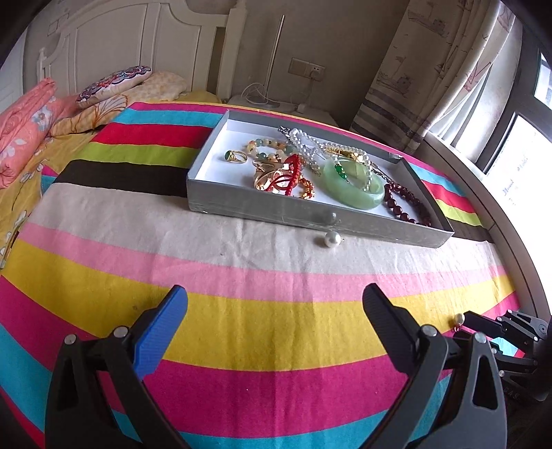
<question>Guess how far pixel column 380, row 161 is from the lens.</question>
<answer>about 30.4 cm</answer>
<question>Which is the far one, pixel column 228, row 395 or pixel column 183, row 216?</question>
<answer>pixel column 183, row 216</answer>
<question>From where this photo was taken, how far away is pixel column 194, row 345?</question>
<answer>about 10.2 cm</answer>
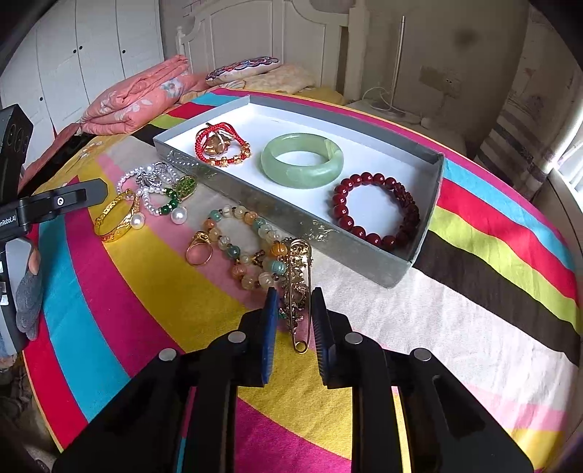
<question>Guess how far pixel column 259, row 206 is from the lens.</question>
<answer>about 15.8 cm</answer>
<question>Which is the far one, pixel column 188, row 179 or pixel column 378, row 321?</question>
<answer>pixel column 188, row 179</answer>
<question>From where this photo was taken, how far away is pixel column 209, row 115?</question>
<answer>about 25.9 cm</answer>
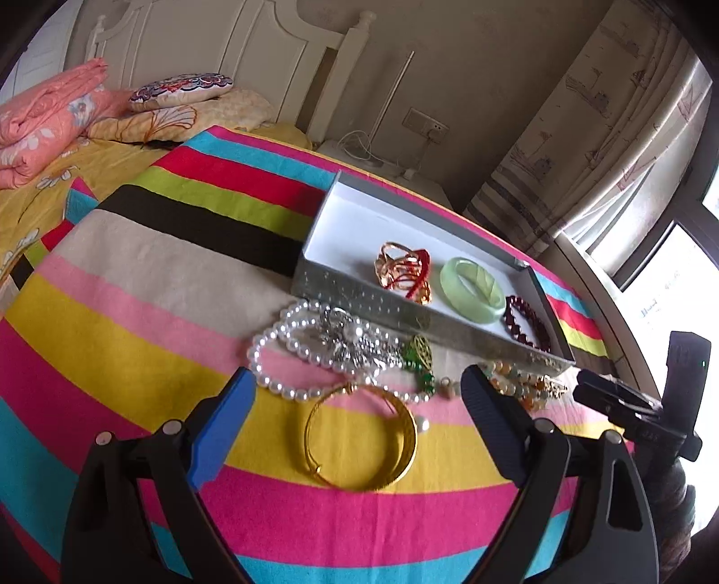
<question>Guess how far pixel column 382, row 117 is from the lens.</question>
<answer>about 85.3 cm</answer>
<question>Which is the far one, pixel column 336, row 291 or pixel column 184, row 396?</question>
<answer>pixel column 336, row 291</answer>
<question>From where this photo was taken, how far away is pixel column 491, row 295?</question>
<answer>about 26.9 cm</answer>
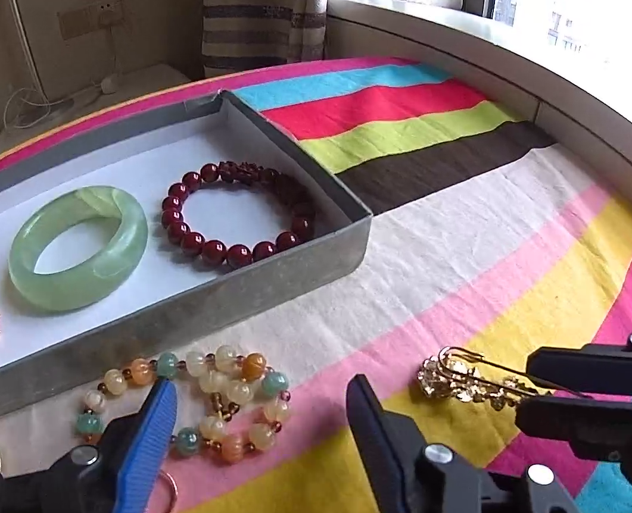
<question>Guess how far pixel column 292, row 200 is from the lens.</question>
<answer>about 18.7 cm</answer>
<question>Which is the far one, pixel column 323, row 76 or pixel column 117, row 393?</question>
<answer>pixel column 323, row 76</answer>
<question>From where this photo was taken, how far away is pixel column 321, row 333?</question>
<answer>about 14.6 cm</answer>
